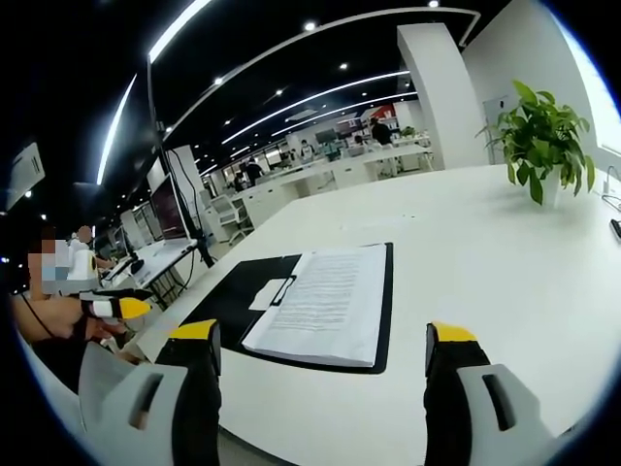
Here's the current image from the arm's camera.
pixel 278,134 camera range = 558 cm
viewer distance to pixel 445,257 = 35 cm
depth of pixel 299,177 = 279 cm
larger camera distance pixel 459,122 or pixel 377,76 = pixel 377,76
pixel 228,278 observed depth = 58 cm
